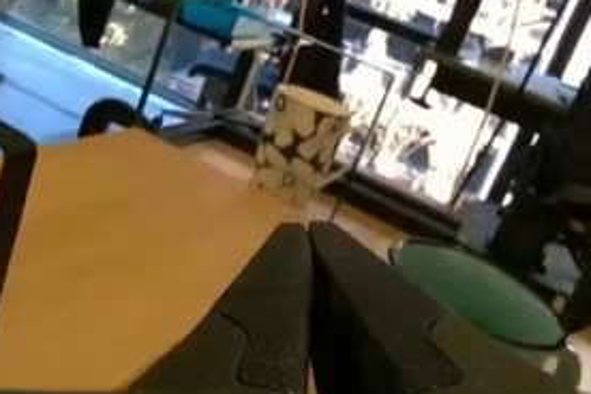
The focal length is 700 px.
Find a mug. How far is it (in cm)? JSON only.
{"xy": [305, 129], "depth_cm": 68.6}
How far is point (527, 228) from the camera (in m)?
0.706
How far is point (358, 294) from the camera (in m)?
0.079
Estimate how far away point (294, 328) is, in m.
0.071
